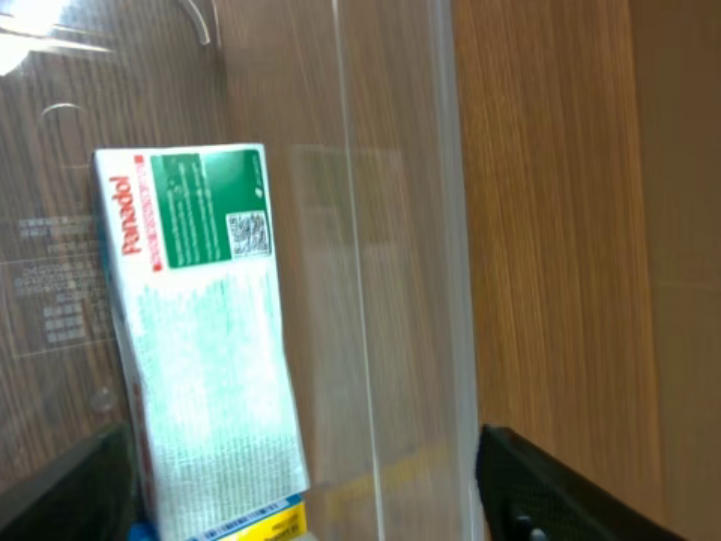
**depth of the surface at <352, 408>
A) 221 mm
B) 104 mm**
A)

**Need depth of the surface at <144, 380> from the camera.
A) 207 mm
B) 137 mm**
B)

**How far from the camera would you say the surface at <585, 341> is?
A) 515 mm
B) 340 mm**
B)

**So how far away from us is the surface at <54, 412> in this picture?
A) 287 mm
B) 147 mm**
B)

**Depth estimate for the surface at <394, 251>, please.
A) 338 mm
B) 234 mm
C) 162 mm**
B)

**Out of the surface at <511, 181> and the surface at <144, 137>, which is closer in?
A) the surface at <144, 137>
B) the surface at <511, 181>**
A)

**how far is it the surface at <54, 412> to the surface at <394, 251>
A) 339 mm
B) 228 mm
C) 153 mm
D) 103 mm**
C)

